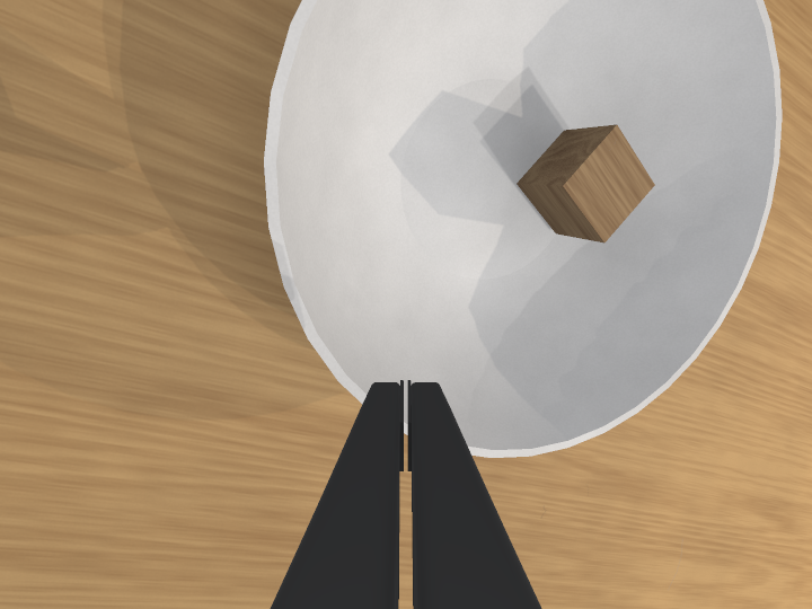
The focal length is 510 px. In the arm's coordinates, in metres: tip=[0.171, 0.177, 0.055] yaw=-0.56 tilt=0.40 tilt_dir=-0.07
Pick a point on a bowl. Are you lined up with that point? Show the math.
Bowl: at (453, 226)
Going straight down, the gripper lands at: (350, 337)
Offset right in the picture ≈ 0.051 m
Offset up in the picture ≈ 0.031 m
Picture right, in the arm's axes = (cos(yaw), sin(yaw)) = (cos(-0.56), sin(-0.56)) = (0.847, -0.531)
Picture up, in the arm's axes = (-sin(yaw), cos(yaw)) = (0.531, 0.847)
Move = offset right × picture right + offset up × picture up = 0.051 × (0.847, -0.531) + 0.031 × (0.531, 0.847) = (0.060, -0.001) m
Goal = tip + move = (0.171, 0.177) + (0.060, -0.001) = (0.231, 0.176) m
Length of the move = √(0.060² + (-0.001)²) = 0.060 m
Lined up (within 0.02 m)? 0.060 ≥ 0.02, so no
